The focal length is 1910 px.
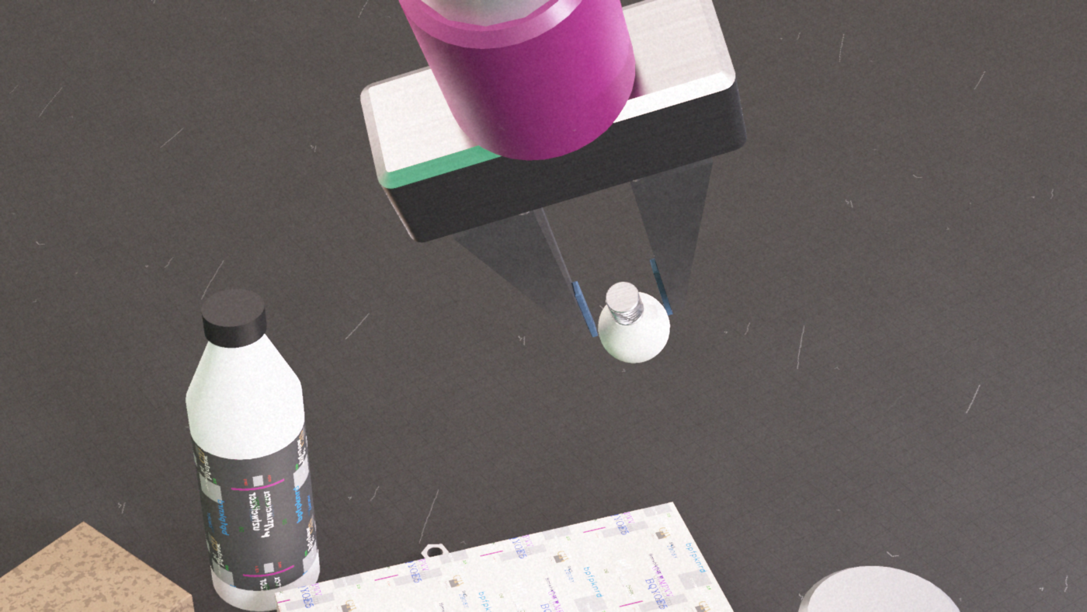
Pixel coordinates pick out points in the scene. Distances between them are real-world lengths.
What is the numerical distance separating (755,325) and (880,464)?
14.3cm

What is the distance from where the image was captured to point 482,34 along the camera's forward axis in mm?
455

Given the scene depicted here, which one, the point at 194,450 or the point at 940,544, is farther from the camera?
the point at 940,544

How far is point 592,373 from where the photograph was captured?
1.156 metres

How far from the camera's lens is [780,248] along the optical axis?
49.55 inches

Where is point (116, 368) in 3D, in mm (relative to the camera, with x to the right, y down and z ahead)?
(-259, 38, 1160)

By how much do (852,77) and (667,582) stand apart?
57.8 cm

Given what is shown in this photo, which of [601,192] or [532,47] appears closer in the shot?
[532,47]

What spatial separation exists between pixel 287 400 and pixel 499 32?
1.662 feet

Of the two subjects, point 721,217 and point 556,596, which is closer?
point 556,596

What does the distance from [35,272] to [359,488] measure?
30.5 centimetres

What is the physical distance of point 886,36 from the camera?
1.486 metres

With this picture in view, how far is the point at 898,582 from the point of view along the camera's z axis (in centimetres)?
86.1

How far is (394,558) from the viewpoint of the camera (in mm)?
1030

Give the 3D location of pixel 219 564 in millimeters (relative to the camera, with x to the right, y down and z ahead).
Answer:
(-167, 133, 989)

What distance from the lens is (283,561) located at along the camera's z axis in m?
0.982

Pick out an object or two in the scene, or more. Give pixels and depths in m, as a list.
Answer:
- bulb (632, 324): 0.660 m

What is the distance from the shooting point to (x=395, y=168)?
518 mm
